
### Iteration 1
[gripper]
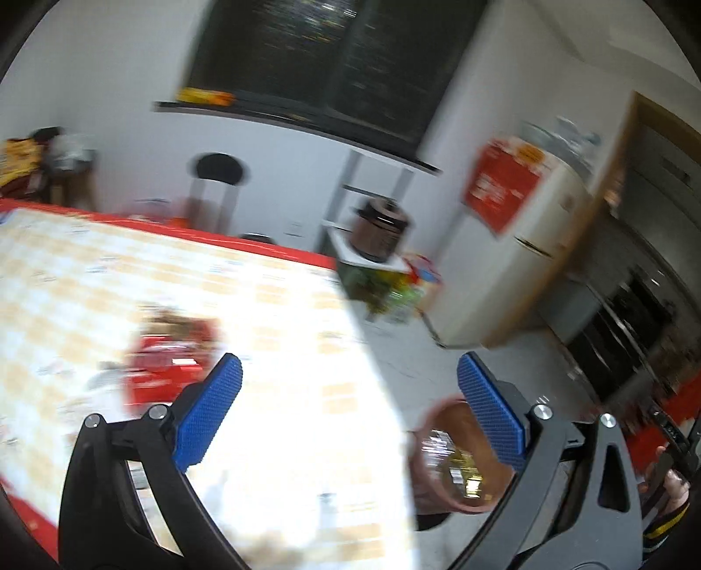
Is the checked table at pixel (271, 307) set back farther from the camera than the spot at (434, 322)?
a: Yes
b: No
b
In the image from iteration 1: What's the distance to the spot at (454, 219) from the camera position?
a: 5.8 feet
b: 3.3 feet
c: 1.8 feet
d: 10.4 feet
a
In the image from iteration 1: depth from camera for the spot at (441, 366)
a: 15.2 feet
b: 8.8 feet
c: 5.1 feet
c

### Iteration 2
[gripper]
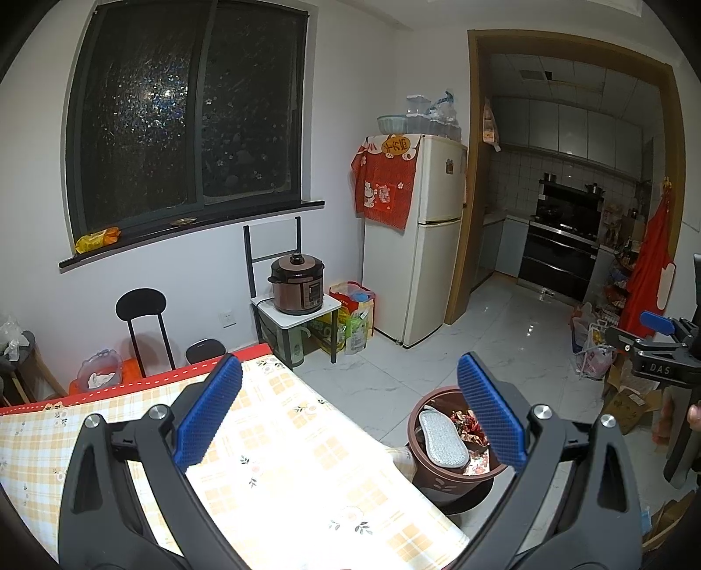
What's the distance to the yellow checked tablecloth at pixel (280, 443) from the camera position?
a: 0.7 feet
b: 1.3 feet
b
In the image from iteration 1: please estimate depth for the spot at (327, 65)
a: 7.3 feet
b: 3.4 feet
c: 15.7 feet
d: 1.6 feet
b
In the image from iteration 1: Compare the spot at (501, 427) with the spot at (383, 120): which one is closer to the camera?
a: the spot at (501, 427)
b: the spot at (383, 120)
a
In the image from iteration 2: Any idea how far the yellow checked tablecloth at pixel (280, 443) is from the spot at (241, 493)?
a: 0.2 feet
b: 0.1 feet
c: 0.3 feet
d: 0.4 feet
d
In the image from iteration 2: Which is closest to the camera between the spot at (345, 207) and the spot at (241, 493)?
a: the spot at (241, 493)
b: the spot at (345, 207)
a
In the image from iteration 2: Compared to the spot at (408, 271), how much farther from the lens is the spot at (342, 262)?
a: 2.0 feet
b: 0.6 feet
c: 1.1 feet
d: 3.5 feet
c
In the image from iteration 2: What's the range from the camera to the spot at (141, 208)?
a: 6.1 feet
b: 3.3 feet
b
